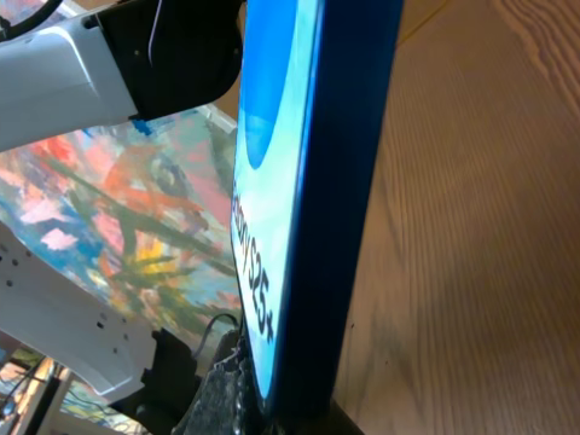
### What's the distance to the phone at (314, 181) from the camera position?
Looks like 4.5 centimetres.

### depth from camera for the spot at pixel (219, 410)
It's 5.9 centimetres away.

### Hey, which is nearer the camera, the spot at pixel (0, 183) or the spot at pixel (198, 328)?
Pretty sure it's the spot at pixel (0, 183).

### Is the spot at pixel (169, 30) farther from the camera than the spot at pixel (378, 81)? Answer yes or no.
yes

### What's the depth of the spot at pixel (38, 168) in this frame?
It's roughly 94.4 centimetres from the lens.

